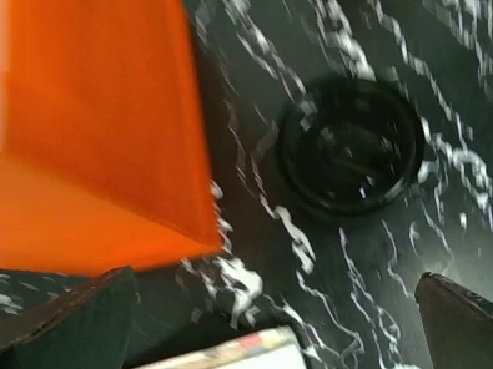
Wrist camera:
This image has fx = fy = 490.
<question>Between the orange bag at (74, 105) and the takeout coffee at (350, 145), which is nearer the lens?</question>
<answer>orange bag</answer>
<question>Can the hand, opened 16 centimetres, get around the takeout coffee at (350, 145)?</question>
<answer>yes</answer>
